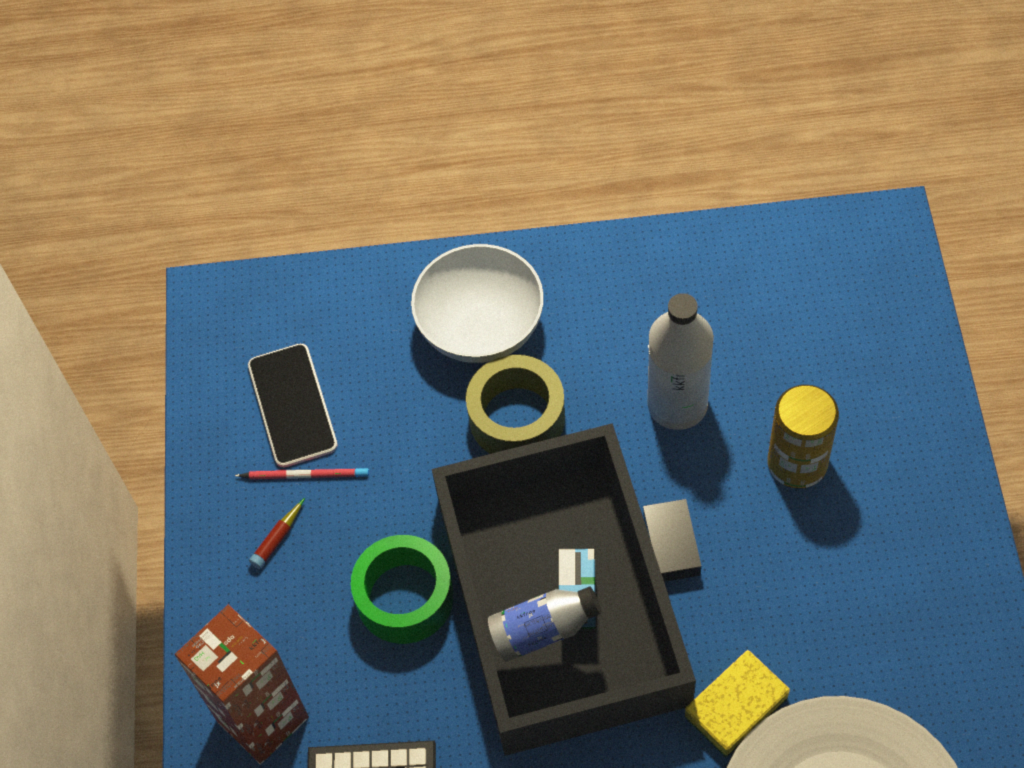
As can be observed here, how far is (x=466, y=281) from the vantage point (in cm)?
205.3

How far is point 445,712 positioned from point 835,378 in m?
0.578

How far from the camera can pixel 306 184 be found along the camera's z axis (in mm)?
2957

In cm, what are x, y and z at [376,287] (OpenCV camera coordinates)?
(-16.0, -11.4, 207.6)

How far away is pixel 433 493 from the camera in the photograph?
1.940 metres

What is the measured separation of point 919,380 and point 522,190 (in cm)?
109.5

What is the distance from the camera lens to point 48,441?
2216mm

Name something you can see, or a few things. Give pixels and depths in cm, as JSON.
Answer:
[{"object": "bowl", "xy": [477, 302], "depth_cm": 205.3}, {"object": "box", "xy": [243, 683], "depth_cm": 164.1}]

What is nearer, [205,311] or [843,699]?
[843,699]

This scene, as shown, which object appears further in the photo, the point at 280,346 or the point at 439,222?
the point at 439,222

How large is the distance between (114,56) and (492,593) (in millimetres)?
1630

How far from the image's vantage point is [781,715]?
5.821 feet

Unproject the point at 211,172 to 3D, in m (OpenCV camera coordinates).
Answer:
(-0.509, -0.358, 2.980)

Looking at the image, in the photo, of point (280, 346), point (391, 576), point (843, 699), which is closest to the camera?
point (843, 699)

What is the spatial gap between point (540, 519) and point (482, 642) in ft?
0.628

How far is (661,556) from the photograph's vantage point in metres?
1.860

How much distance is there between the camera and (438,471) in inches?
73.58

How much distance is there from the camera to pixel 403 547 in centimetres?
185.9
